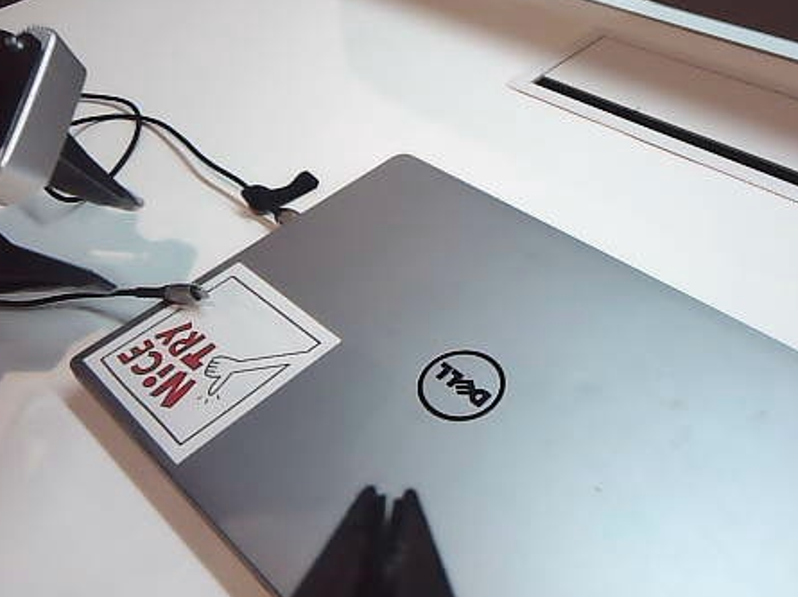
Prompt: Would a 9 inches gap between the fingers be too small for the red-lettered sticker? True or false?
Response: False

Prompt: To get to the red-lettered sticker, must the silver laptop move right or left in the picture?
Response: left

